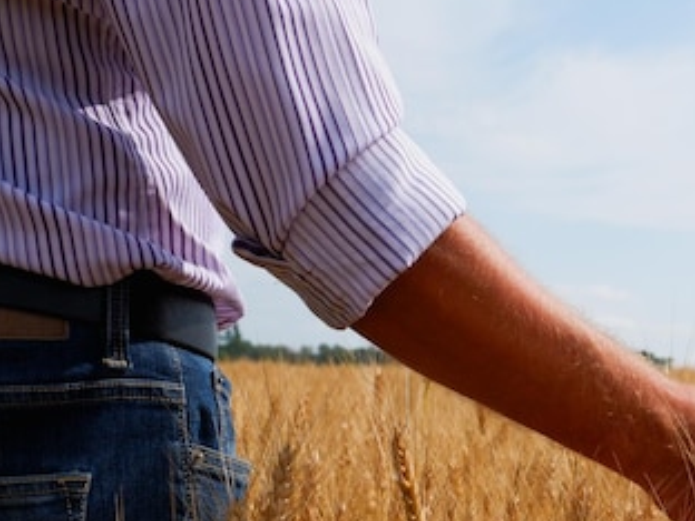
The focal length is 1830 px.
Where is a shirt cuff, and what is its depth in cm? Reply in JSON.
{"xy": [361, 230], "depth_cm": 119.3}
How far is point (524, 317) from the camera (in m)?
1.249
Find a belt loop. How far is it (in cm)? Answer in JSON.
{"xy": [119, 326], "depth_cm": 128.8}
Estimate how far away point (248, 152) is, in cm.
118.6
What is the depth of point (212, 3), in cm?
117.9
